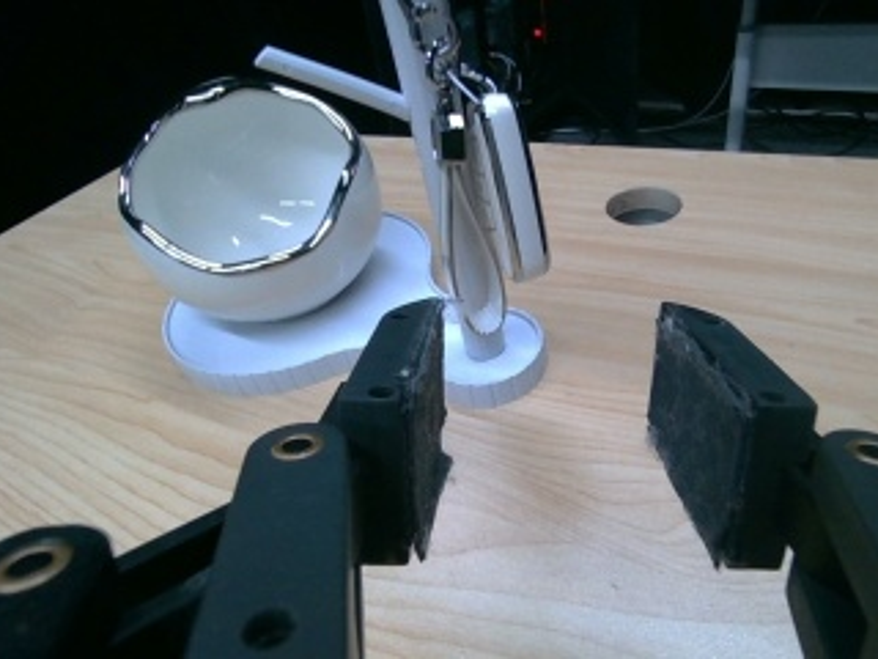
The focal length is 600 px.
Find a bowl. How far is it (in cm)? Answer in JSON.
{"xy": [248, 193], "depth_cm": 36.2}
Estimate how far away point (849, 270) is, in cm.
31.8
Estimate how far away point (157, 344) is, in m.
0.367
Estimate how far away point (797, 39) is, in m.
1.394
